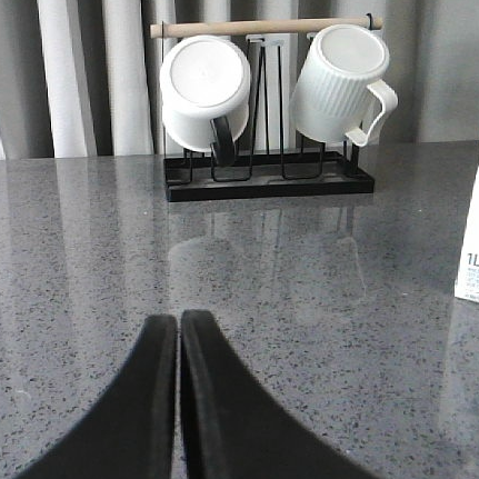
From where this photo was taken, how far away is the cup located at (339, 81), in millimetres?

531 mm.

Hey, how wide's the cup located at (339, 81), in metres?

0.100 m.

